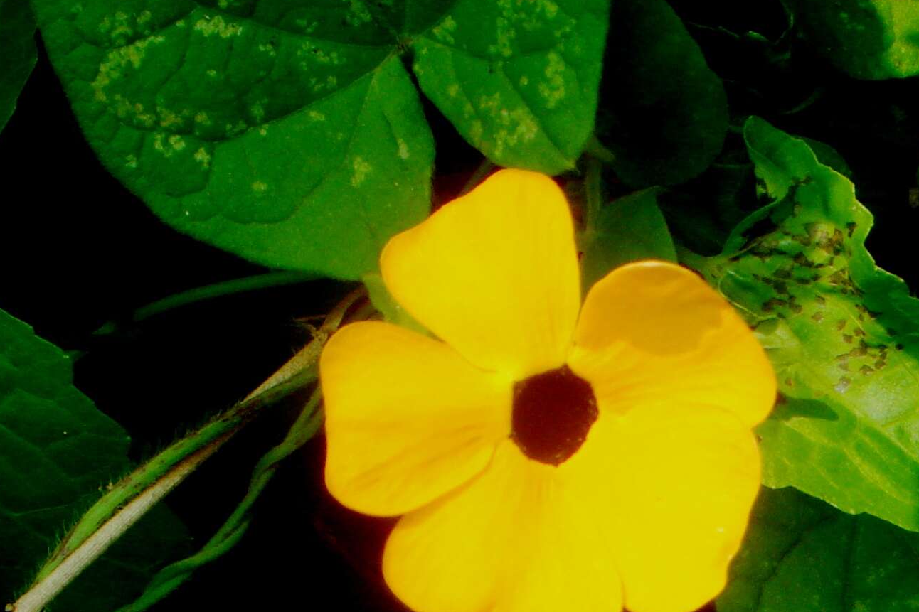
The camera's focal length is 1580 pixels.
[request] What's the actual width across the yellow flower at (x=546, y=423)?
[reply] 4 cm.
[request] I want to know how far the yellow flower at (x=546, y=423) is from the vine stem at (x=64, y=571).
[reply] 5 cm.
